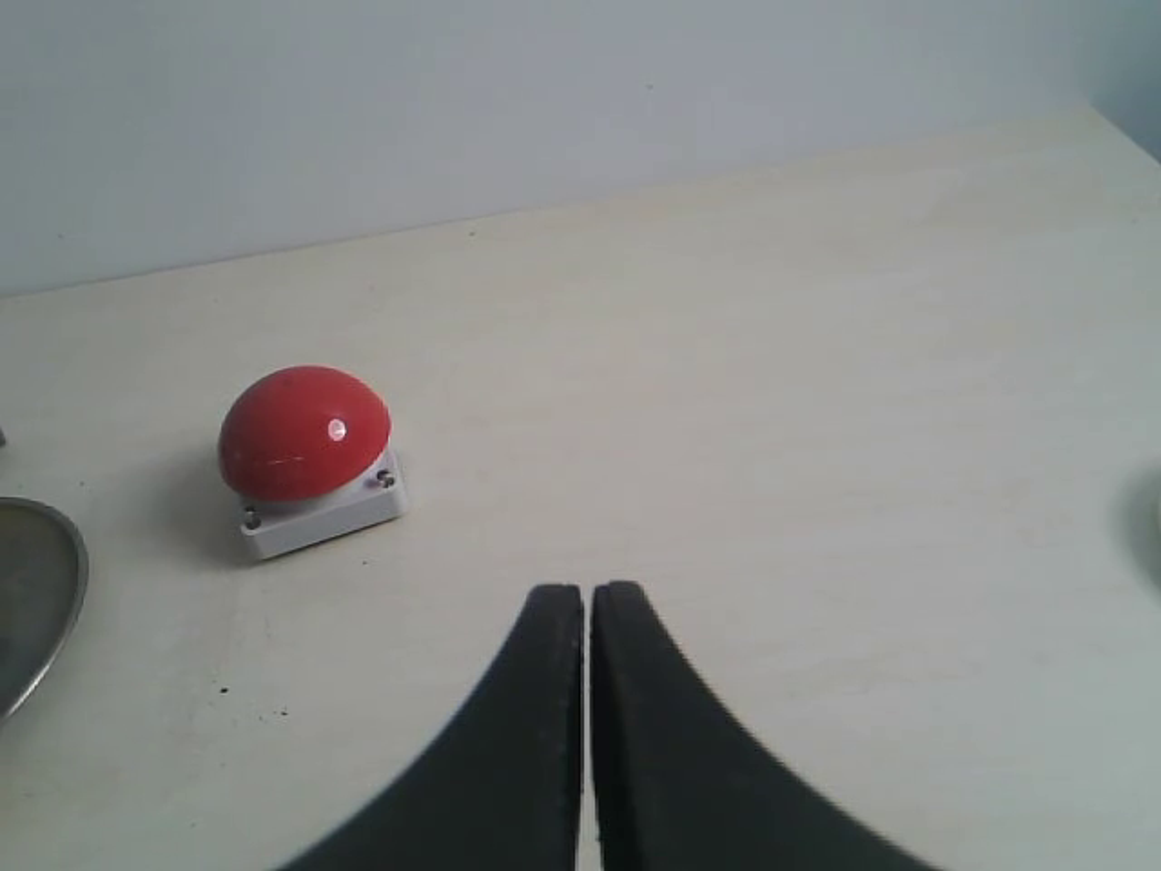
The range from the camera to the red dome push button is 44.4 cm.
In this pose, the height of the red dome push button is 7.5 cm.
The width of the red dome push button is 8.6 cm.
